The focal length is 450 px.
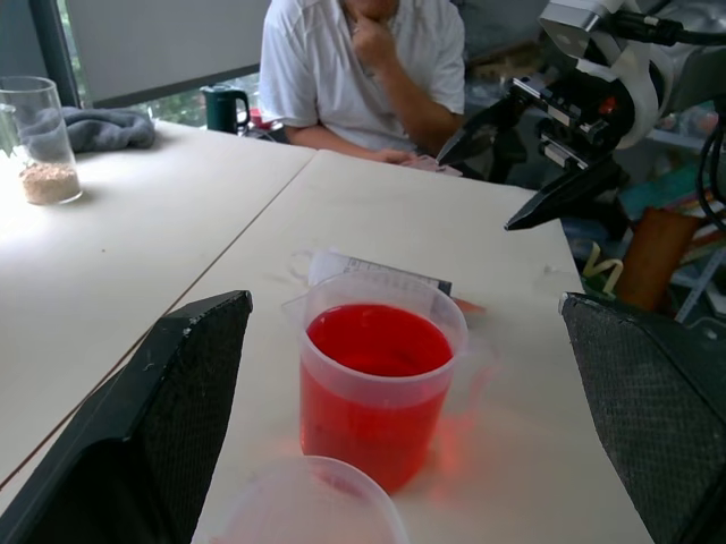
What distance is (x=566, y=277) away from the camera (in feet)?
1.620

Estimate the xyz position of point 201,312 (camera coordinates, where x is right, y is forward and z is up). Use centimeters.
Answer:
(-2.9, 8.0, -0.7)

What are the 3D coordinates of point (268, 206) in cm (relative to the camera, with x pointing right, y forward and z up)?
(-11.8, 55.2, 8.3)

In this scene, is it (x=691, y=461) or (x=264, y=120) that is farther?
(x=264, y=120)

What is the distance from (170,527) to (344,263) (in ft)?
1.253

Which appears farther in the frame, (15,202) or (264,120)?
(264,120)

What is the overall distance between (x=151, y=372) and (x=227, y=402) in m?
0.025

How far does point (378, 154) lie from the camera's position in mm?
931

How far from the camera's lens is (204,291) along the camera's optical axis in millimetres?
400

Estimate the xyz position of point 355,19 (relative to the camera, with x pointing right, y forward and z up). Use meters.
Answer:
(-0.017, 0.905, 0.519)

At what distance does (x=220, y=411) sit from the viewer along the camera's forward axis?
0.271ft

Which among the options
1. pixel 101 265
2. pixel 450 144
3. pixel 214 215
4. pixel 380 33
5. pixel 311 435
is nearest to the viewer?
pixel 311 435

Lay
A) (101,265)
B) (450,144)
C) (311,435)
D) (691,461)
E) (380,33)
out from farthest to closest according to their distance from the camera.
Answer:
1. (380,33)
2. (101,265)
3. (450,144)
4. (311,435)
5. (691,461)

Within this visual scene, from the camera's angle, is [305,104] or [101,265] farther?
[305,104]

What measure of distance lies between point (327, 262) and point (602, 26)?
29.3cm

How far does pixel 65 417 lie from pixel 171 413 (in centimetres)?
27.3

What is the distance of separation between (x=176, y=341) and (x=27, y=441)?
270mm

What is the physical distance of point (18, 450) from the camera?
0.255 m

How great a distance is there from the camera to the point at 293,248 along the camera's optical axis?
47.8 cm

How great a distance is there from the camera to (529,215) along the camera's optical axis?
284 mm

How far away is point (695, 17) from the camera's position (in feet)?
0.874

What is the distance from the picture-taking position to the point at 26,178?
47.9 centimetres
